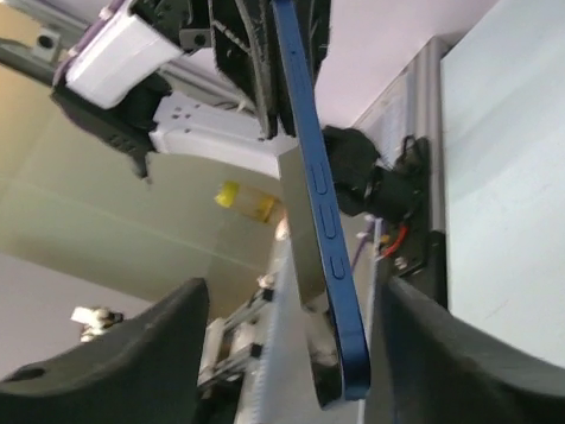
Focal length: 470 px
How distant is the phone at <317, 181> from pixel <151, 350> (inches)? A rough figure will do. Number only. 3
Estimate depth: the phone at <317, 181>. Measure in inches. A rough figure will do. Number only. 5
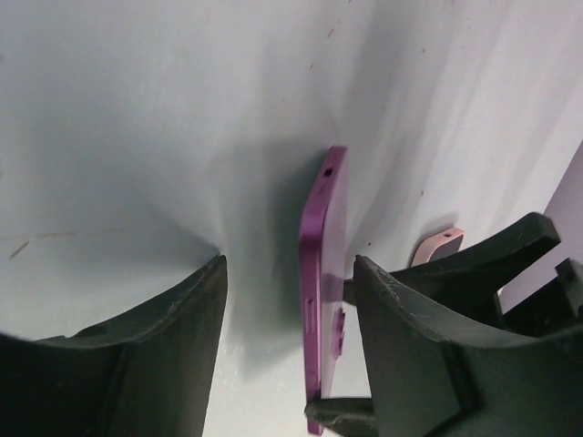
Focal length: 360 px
How distant is pixel <278, 184> from pixel <168, 183> (inches)? A rough figure will do. Number only. 2
Estimate depth: the phone at <321, 273>. Measure in inches. A rough figure will do. Number only. 5
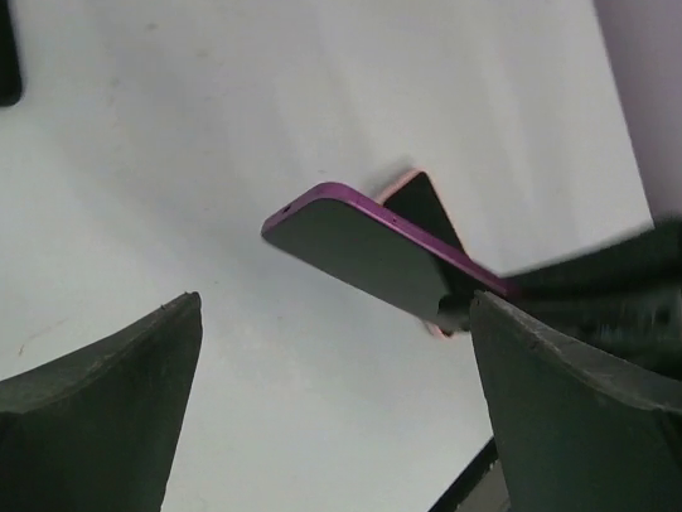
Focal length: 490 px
How distant is the phone at <358, 245> from pixel <250, 266> (inches)? A rough figure will do. Number only. 6
Estimate depth: the phone at <358, 245>. Measure in inches. A rough figure will do. Number only. 9
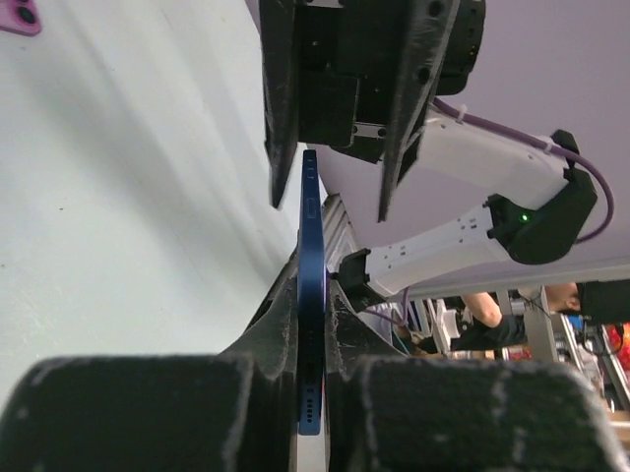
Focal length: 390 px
How distant is pixel <446, 32> from the phone at <311, 216> (inches)? A rough figure will do. Number only. 6
Estimate depth: pixel <95, 147>. Measure in inches. A rough figure will do. Number only. 15
